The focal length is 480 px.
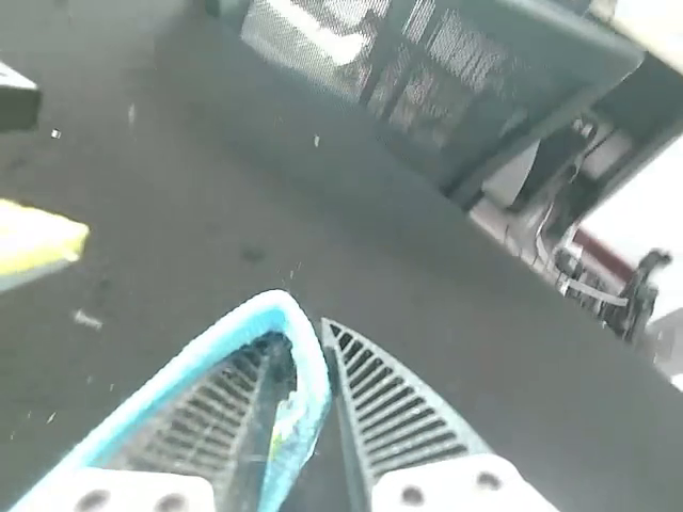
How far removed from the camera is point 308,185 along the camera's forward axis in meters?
0.450

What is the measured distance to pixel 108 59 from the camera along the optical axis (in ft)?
1.499

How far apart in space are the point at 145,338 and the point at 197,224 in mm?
102

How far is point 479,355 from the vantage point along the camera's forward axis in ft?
1.321

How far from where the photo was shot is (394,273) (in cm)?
42.3

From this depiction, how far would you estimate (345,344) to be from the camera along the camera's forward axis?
12.6 centimetres

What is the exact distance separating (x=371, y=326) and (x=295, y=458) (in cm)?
26.7

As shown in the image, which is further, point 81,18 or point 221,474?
point 81,18

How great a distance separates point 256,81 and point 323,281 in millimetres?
250

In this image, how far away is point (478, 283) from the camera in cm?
45.1

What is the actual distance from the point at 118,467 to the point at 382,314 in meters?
0.322

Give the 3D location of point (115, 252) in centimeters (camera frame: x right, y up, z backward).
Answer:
(-15.6, -0.1, -34.6)

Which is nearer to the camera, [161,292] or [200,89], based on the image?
[161,292]

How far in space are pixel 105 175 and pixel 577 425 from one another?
1.404 feet

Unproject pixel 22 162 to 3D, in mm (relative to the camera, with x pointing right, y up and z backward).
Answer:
(-235, 66, -364)

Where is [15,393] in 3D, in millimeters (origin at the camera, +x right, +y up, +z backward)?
(-184, -82, -278)

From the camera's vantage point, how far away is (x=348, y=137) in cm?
51.6

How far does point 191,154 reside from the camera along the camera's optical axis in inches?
16.65

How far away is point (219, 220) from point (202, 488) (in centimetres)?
33.0

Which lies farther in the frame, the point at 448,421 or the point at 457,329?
the point at 457,329

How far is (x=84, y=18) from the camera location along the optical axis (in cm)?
47.8

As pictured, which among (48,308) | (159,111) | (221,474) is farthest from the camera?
(159,111)

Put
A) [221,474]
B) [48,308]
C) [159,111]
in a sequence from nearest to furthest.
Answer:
1. [221,474]
2. [48,308]
3. [159,111]
